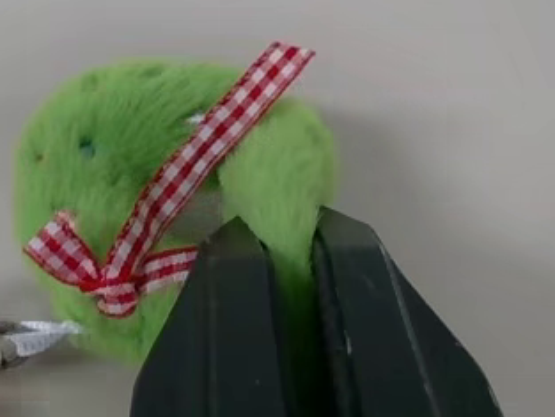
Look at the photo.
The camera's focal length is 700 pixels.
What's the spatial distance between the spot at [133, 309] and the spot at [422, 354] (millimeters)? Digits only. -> 43
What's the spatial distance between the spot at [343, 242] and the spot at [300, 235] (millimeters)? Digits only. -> 6
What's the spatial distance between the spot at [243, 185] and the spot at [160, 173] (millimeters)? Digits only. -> 14
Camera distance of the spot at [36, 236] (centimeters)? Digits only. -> 9.8
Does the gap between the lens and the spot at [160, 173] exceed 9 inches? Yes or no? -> no
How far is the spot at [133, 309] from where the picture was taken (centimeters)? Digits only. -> 9.6
